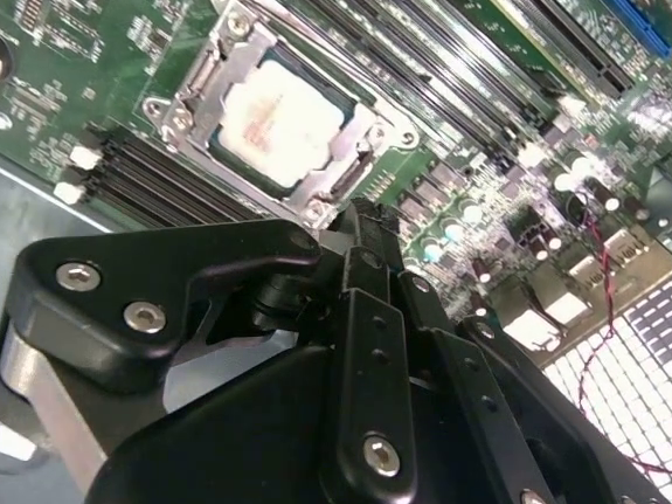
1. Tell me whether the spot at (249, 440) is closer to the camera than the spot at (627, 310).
Yes.
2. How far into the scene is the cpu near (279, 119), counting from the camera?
0.190 meters.
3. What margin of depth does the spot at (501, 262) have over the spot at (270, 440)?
0.169 meters.
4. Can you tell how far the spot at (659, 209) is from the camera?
0.203 meters.
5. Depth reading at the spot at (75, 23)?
0.180 meters.
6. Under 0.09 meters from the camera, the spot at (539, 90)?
No.
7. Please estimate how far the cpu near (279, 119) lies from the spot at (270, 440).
0.150 meters.
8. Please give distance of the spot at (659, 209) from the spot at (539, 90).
0.079 meters.
